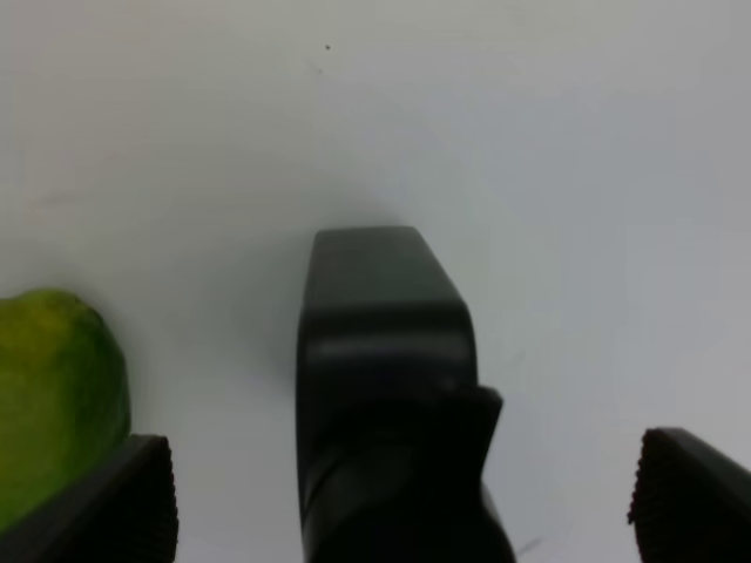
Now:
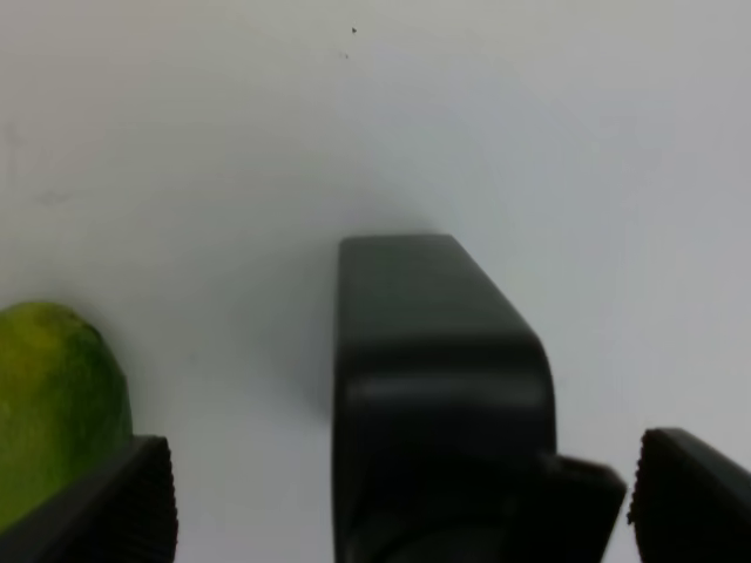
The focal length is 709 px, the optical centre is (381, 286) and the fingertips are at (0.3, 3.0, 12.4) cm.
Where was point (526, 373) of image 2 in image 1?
[454, 332]
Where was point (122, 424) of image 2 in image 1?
[121, 398]
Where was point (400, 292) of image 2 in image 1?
[359, 270]
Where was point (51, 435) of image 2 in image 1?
[59, 403]
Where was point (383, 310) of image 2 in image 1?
[340, 282]
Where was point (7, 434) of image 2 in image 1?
[22, 401]
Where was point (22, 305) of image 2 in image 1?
[33, 292]
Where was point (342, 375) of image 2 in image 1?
[303, 338]
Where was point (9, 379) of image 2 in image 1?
[23, 354]
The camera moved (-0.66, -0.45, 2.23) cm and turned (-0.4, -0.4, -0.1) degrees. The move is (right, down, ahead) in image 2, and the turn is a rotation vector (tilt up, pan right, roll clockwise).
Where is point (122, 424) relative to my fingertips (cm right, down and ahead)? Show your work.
Match in image 1: (121, 398)
Lens distortion: small
Corrected for the turn = (121, 398) rotated by (0.4, 0.4, 0.1) degrees = (127, 392)
Shift in y = 392 - 424 = -32 px
Pixels from centre = 392 - 286 = 106 px
Depth = (focal length * move down - pixels from centre * move ahead) / shift = (709 * (-0.45) - 106 * 2.23) / (-32) = (-319.05 - 236.38) / (-32) = -555.43 / (-32) = 17.4 cm
Right of the camera = (x - centre x) * depth / focal length = (122 - 381) * 17.4 / 709 = -6.4 cm
Down from the camera = (y - centre y) * depth / focal length = (424 - 286) * 17.4 / 709 = 3.4 cm
Offset = (right, down, depth) - fingertips = (-6.4, 3.4, 17.4) - (0.3, 3.0, 12.4) = (-6.7, 0.4, 5.0) cm
Between the fingers? no
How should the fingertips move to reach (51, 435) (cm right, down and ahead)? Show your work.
Match in image 1: (59, 403)
Lens distortion: small
Corrected for the turn = (59, 403) rotated by (0.4, 0.4, 0.1) degrees = (65, 397)
Shift in y = 397 - 435 = -38 px
Pixels from centre = 397 - 286 = 111 px
Depth = (focal length * move down - pixels from centre * move ahead) / shift = (709 * (-0.45) - 111 * 2.23) / (-38) = (-319.05 - 247.53) / (-38) = -566.58 / (-38) = 14.9 cm
Right of the camera = (x - centre x) * depth / focal length = (51 - 381) * 14.9 / 709 = -6.9 cm
Down from the camera = (y - centre y) * depth / focal length = (435 - 286) * 14.9 / 709 = 3.1 cm
Offset = (right, down, depth) - fingertips = (-6.9, 3.1, 14.9) - (0.3, 3.0, 12.4) = (-7.2, 0.1, 2.5) cm
Between the fingers? no
